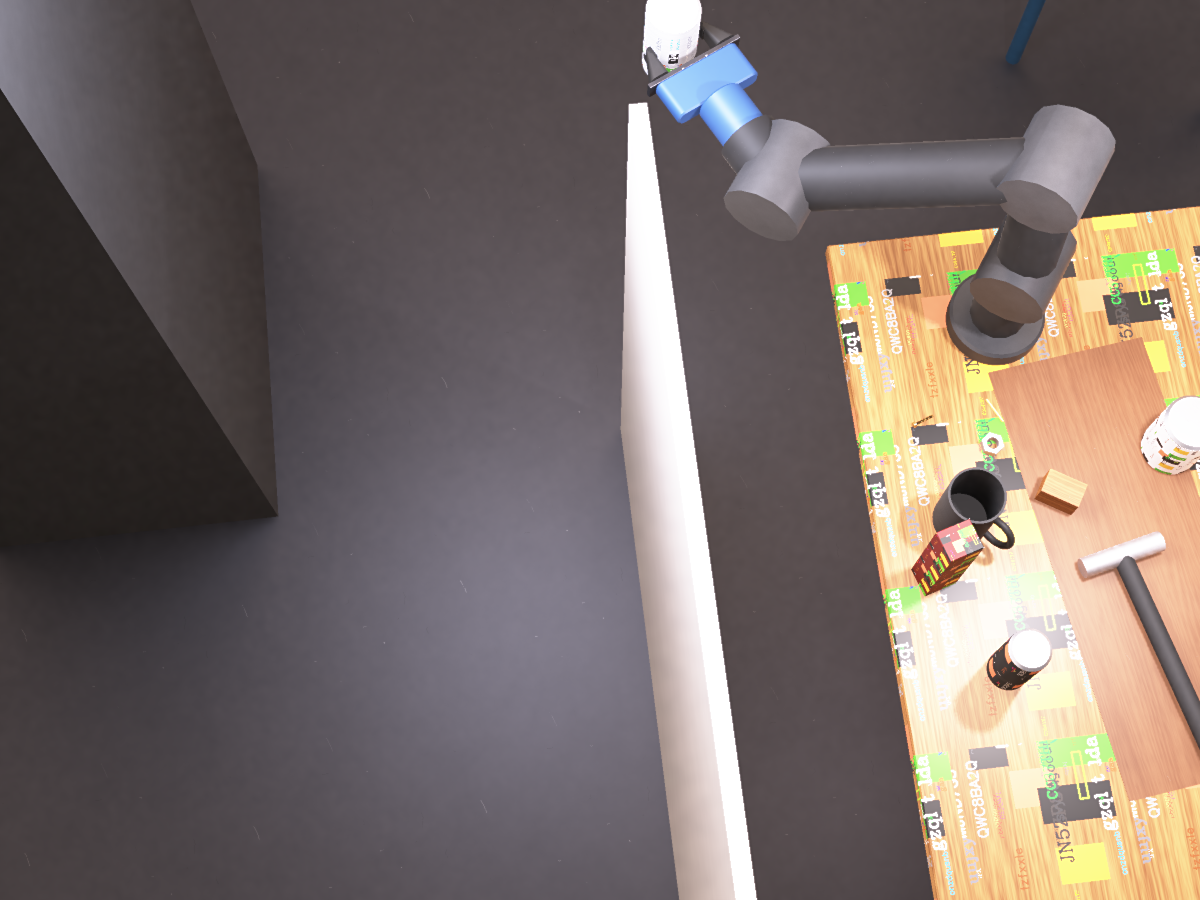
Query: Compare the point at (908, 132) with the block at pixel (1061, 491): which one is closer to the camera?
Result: block at pixel (1061, 491)
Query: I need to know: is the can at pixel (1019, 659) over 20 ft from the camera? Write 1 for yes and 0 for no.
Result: 0
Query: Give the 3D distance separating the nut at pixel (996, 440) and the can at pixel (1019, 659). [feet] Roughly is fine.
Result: 1
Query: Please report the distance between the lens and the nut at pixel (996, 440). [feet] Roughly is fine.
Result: 8
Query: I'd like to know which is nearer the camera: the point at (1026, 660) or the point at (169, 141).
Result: point at (1026, 660)
